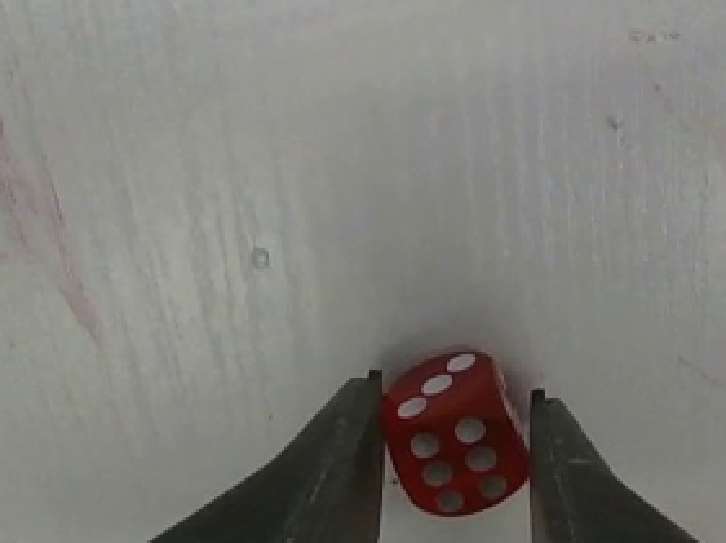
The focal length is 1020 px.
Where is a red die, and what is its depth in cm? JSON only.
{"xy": [456, 438], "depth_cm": 14.5}
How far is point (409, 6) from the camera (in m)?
0.134
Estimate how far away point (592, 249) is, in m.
0.147
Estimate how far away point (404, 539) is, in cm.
16.6
